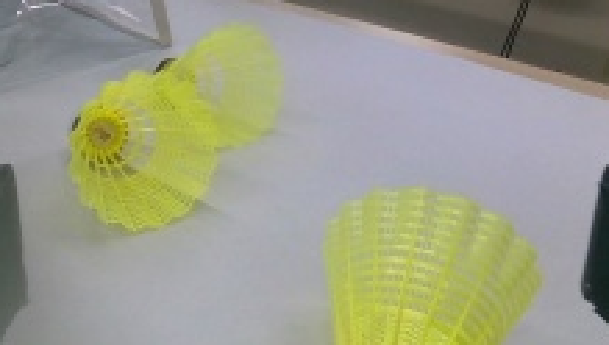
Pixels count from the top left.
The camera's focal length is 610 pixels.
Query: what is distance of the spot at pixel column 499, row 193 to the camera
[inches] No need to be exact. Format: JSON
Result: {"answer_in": 12}
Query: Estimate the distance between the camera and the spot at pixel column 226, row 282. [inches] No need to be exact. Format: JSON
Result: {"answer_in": 9}
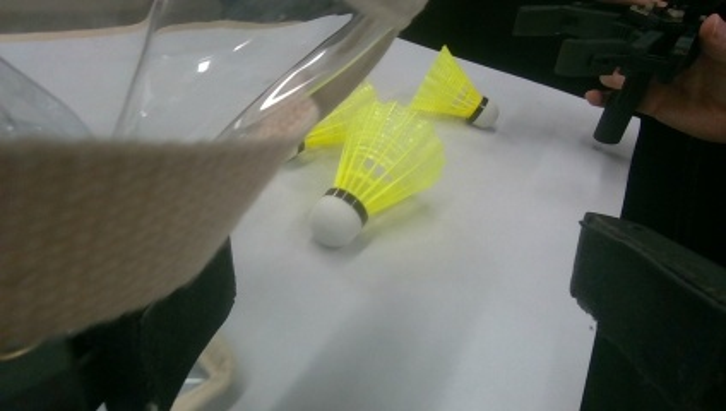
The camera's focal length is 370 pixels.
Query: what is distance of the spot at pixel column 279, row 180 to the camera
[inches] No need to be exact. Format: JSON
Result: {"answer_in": 9}
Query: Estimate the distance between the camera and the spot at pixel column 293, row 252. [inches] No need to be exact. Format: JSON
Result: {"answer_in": 7}
